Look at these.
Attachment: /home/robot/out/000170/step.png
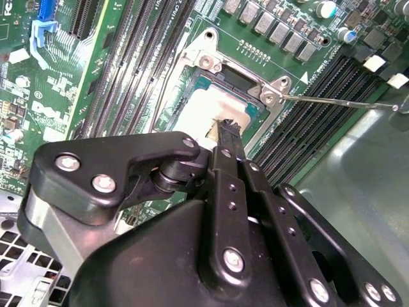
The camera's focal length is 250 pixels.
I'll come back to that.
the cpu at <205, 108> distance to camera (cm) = 16.6
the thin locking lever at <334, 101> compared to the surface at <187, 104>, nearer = thin locking lever at <334, 101>
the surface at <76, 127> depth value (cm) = 15.8
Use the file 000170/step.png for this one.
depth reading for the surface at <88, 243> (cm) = 6.4
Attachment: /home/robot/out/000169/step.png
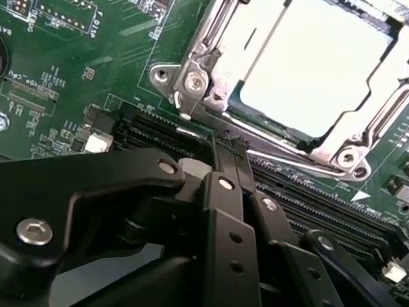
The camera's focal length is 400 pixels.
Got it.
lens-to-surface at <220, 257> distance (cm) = 8.2
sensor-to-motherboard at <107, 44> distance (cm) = 14.8
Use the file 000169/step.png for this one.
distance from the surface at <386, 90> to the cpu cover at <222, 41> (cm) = 6.4
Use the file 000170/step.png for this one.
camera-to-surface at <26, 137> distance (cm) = 18.6
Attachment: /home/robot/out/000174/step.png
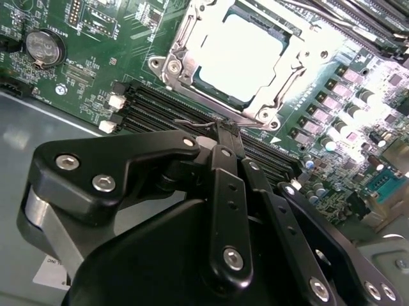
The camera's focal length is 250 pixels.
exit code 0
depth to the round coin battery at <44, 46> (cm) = 15.7
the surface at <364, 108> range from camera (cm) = 17.8
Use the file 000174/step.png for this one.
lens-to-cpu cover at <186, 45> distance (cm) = 15.4
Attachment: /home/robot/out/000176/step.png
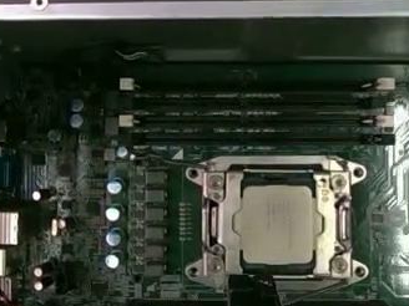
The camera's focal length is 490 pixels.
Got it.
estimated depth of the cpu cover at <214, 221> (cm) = 28.3
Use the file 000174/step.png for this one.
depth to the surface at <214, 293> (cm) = 6.0
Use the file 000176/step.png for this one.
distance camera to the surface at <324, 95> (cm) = 27.9
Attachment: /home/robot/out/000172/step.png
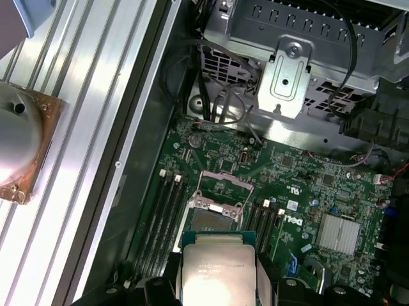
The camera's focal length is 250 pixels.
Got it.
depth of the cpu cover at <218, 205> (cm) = 32.1
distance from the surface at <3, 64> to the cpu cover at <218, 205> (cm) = 37.7
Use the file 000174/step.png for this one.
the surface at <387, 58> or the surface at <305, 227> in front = surface at <305, 227>
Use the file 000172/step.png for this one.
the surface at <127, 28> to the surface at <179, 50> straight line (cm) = 17.1
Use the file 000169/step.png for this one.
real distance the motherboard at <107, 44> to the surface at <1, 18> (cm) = 3.9
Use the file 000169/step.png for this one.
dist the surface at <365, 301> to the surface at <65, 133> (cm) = 12.7
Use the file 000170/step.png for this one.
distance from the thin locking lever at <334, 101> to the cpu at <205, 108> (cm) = 7.7
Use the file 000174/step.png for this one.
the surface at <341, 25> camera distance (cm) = 15.2
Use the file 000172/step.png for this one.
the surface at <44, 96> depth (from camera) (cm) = 35.2
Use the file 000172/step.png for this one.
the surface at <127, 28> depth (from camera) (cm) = 36.2
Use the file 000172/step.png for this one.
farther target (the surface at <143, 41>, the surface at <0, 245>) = surface at <0, 245>
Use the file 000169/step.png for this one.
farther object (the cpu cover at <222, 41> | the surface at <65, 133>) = surface at <65, 133>
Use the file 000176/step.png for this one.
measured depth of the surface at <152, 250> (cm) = 28.4
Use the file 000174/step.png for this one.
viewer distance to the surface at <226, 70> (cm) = 16.0
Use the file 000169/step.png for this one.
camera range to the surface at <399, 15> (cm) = 14.2
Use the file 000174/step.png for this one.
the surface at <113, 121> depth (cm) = 16.8
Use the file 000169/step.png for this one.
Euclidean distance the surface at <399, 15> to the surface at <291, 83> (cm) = 4.3
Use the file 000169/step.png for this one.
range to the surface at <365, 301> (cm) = 9.8
